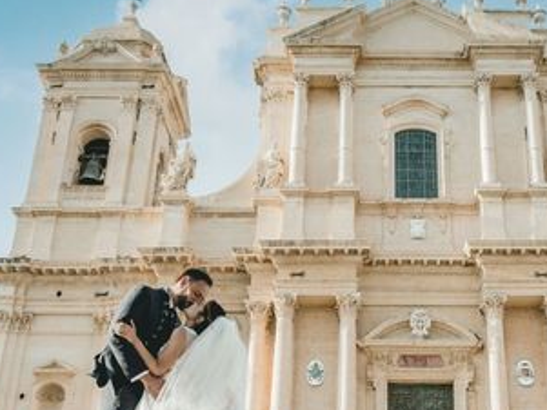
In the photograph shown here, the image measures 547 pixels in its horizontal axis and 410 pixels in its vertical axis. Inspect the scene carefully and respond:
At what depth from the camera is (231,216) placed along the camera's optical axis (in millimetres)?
22141

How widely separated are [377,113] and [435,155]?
1927mm

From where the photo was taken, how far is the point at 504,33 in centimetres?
2294

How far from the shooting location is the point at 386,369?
19412mm

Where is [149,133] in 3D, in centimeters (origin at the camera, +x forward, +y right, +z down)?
(2426, -330, -193)

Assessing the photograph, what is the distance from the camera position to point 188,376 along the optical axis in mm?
6123

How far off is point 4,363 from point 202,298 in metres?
15.8

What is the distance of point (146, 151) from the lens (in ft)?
78.7

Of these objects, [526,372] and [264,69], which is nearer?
[526,372]

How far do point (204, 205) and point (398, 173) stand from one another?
5.01 meters

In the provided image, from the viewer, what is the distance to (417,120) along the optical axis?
2254 cm

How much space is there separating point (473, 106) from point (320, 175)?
4.50 meters

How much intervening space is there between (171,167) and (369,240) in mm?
5744

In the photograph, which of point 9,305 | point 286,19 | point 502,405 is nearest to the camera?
point 502,405

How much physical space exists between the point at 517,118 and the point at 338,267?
6565mm

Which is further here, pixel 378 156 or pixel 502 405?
pixel 378 156

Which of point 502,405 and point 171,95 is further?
point 171,95

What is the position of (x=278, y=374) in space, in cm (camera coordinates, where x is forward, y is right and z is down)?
(1895, 12, 373)

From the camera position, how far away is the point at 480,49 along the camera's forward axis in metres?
22.6

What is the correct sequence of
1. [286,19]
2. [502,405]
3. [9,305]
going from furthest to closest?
[286,19], [9,305], [502,405]

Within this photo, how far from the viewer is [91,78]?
82.7 ft

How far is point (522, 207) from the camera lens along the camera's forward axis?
2052 centimetres

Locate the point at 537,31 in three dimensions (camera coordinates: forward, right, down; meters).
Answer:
(24.30, 7.51, -4.97)
